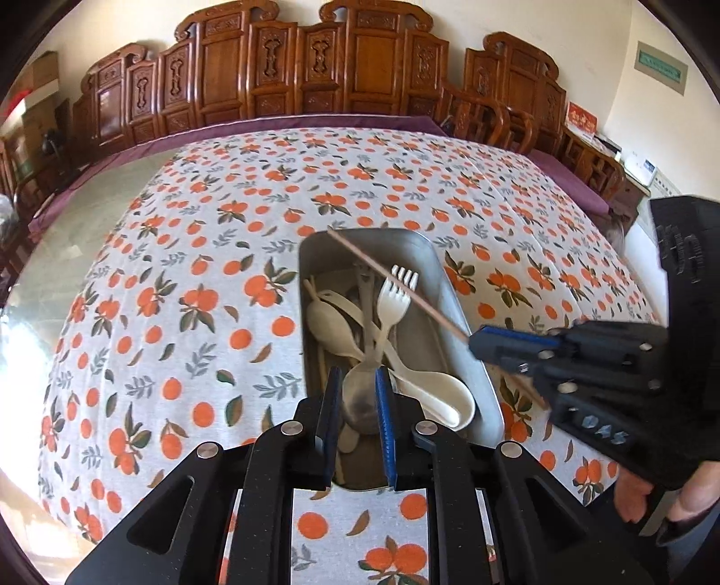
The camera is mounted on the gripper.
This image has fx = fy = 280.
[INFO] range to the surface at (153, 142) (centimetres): 87
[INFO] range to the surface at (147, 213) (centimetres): 34
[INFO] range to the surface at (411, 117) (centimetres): 104
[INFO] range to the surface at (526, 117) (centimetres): 65
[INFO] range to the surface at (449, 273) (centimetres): 30
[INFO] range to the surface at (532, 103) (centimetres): 99
